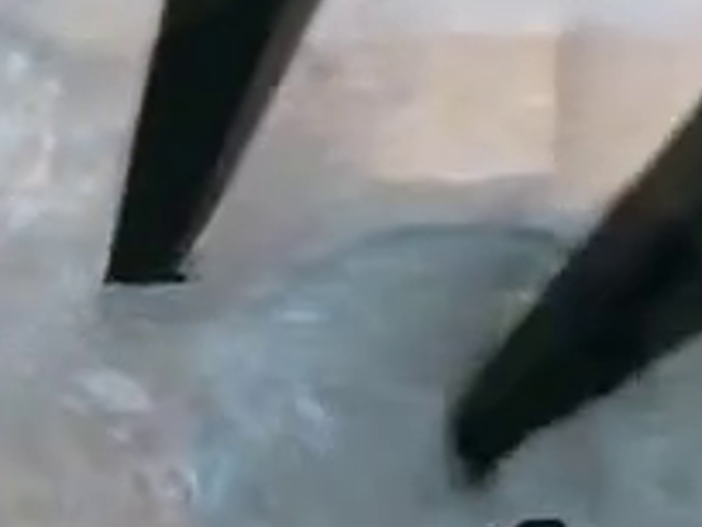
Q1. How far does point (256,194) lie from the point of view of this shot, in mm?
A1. About 311 mm

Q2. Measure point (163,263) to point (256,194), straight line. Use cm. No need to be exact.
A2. About 16 cm

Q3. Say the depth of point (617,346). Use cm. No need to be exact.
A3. About 14 cm

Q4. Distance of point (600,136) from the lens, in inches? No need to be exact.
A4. About 14 in

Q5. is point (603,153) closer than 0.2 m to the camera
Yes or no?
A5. No

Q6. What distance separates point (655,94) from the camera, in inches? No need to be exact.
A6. About 14 in

